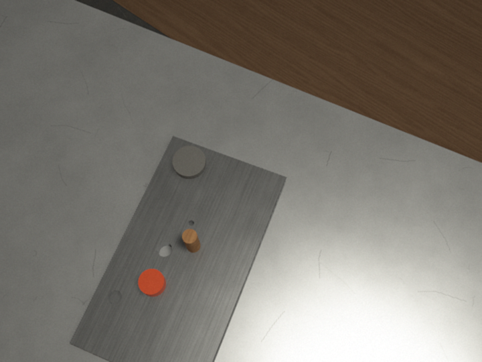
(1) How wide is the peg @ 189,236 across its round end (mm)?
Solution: 11
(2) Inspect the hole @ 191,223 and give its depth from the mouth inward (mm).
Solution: 8
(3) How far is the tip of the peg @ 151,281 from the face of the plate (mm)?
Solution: 11
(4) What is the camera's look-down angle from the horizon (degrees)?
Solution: 69
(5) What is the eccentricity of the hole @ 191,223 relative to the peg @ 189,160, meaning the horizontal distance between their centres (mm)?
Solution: 52
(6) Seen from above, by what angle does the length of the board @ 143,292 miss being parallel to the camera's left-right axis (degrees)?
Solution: 68
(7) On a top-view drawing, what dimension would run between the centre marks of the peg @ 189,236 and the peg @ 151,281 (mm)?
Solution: 43
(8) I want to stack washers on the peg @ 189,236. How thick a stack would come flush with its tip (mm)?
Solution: 29
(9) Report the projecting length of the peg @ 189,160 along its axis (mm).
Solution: 6
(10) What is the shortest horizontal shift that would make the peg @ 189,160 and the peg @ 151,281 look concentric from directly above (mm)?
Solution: 104
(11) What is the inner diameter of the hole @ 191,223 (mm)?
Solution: 5
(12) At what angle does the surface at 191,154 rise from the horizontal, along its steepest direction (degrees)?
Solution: 0
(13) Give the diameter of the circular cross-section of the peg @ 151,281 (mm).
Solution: 20
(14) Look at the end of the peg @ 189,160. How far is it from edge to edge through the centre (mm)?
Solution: 28
